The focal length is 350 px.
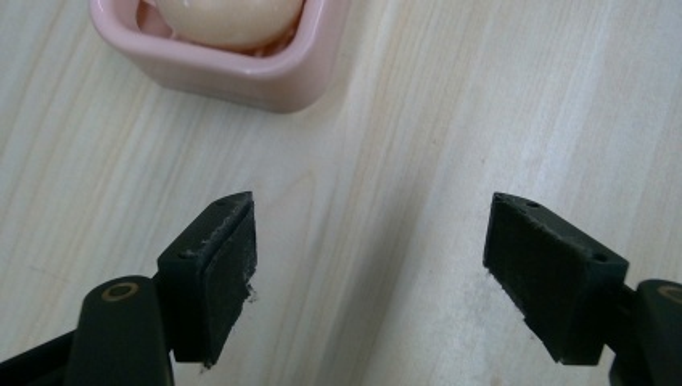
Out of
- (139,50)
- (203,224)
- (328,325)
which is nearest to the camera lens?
(203,224)

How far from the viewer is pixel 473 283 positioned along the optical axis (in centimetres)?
14.1

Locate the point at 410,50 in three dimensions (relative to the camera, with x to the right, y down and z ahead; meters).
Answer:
(0.030, -0.061, 0.149)

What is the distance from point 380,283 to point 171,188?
0.318 ft

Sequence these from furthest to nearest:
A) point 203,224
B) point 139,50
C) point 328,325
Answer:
point 328,325 > point 139,50 > point 203,224

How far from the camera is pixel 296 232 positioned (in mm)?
145

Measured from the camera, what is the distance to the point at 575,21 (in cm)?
14.7

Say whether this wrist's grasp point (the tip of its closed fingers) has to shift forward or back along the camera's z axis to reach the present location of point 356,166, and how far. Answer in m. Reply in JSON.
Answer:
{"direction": "forward", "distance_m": 0.033}

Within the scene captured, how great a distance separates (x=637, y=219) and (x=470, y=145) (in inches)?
2.87

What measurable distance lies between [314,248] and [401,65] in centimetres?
8.6

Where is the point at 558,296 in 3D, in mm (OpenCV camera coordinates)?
(45, 22, 72)

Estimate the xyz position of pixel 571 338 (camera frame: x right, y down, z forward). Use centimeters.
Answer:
(4.7, 2.9, 7.0)

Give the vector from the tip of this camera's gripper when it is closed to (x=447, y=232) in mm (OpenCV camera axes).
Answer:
(34, 9, 29)

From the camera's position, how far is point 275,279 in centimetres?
14.4

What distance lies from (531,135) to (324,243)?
0.10 metres

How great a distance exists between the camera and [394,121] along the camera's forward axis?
147mm

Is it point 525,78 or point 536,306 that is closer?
point 536,306

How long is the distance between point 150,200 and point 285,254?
0.06m

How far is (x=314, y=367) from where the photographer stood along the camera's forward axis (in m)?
0.14

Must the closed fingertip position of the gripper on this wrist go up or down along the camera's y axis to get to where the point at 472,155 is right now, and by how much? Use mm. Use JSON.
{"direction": "up", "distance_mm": 23}

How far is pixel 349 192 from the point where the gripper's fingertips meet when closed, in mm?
33

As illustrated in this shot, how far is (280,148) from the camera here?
14.8cm

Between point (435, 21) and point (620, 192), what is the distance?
10.4cm

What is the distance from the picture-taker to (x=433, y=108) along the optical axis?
146 mm

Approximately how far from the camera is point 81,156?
0.499 feet

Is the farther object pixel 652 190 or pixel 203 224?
pixel 652 190

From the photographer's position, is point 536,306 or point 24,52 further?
point 24,52
